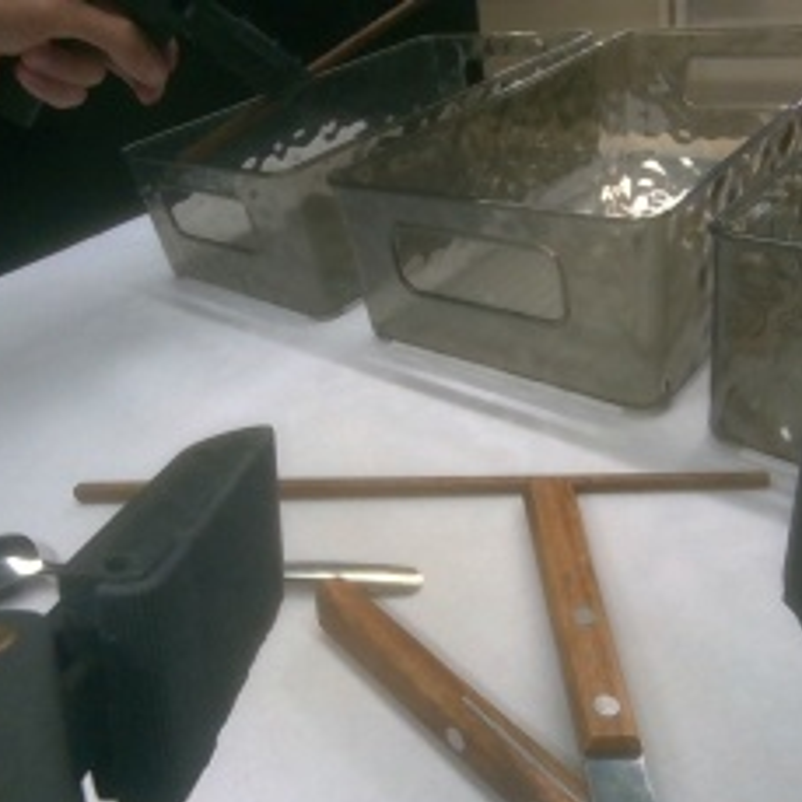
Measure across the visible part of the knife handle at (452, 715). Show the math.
Real span ≈ 1.5 cm
Edge pixels: (435, 735), (474, 690)
Apparent span = √((474 − 435)² + (735 − 690)²) = 60 px
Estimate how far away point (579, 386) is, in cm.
29.2
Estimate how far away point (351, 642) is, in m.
0.206
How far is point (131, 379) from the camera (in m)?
0.369
